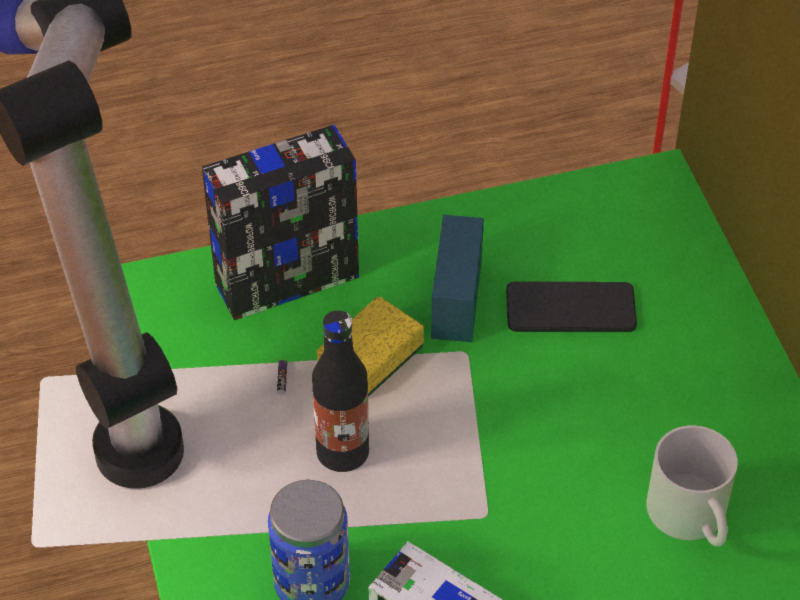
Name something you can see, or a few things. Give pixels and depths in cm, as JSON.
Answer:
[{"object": "battery", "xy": [282, 377], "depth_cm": 220.2}, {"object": "box", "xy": [283, 221], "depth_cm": 217.8}]

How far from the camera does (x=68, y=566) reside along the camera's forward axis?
292.5 centimetres

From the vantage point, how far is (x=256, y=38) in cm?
369.0

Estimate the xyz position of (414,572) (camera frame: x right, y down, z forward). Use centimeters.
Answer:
(1.5, 28.1, 195.4)

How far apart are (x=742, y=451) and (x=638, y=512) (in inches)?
5.86

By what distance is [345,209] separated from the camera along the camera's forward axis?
2209mm

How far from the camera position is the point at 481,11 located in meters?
3.74

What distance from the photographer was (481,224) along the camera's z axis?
2.27 meters

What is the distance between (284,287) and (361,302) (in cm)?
9.6

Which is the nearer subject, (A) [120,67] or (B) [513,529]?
(B) [513,529]

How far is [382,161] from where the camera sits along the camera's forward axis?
3.48m

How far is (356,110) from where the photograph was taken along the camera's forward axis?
3.56 m

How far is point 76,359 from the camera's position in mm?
3184

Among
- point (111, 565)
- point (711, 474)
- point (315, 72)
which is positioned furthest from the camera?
point (315, 72)

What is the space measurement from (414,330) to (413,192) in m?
1.24

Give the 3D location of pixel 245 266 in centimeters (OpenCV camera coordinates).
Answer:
(-18.0, -3.9, 220.7)

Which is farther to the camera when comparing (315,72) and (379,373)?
(315,72)

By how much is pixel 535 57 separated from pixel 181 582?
6.093ft
